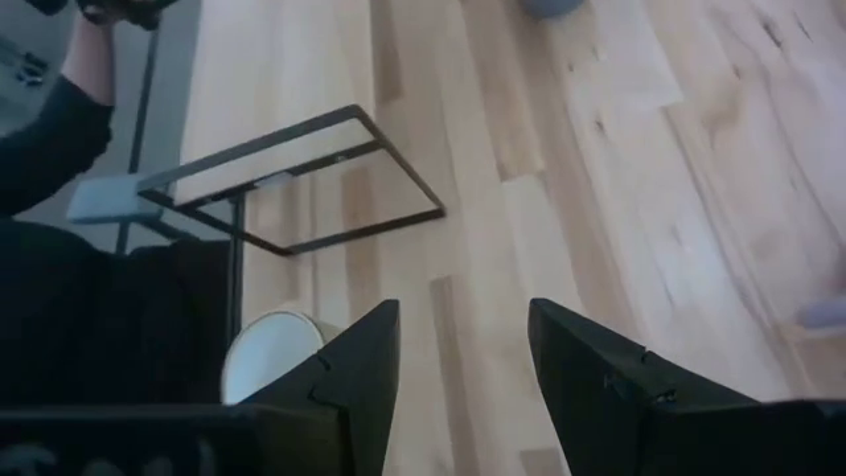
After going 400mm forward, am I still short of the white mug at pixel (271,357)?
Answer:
no
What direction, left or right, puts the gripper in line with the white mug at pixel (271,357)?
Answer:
Left, that's it.
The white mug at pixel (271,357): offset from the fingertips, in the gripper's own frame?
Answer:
Move 135mm left, 155mm down and 194mm forward.
